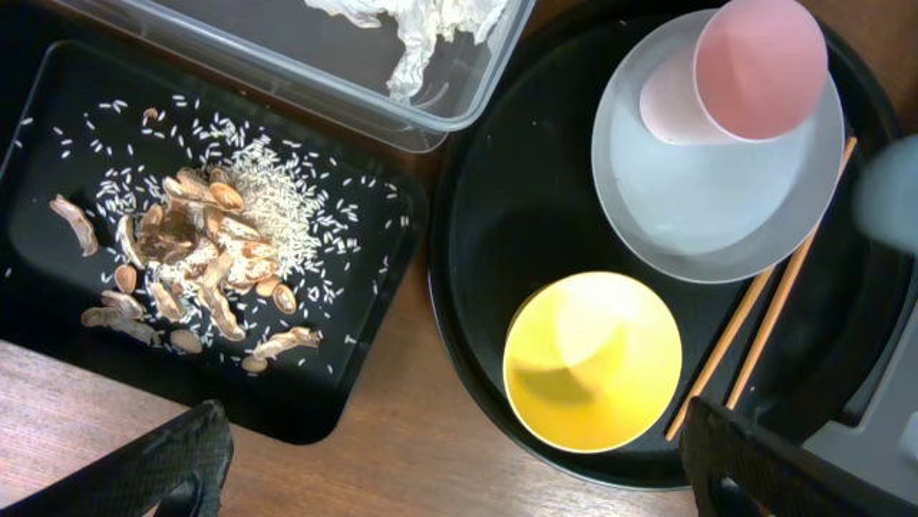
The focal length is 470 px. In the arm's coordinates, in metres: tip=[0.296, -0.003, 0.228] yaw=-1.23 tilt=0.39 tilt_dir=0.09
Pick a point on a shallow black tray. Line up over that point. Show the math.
Shallow black tray: at (284, 402)
Spot straight below the gripper: (425, 281)
Offset right in the picture ≈ -0.097 m
Offset up in the picture ≈ -0.085 m
Picture right, in the arm's axes = (cos(yaw), sin(yaw)) = (cos(-1.23), sin(-1.23)) = (0.334, -0.942)
Picture up, in the arm's axes = (-sin(yaw), cos(yaw)) = (0.942, 0.334)
Move = offset right × picture right + offset up × picture up = -0.097 × (0.334, -0.942) + (-0.085) × (0.942, 0.334) = (-0.112, 0.063) m
Goal = tip + move = (0.296, -0.003) + (-0.112, 0.063) = (0.184, 0.060) m
Length of the move = √((-0.112)² + 0.063²) = 0.129 m
Already lined up (within 0.02 m)? 0.129 ≥ 0.02, so no
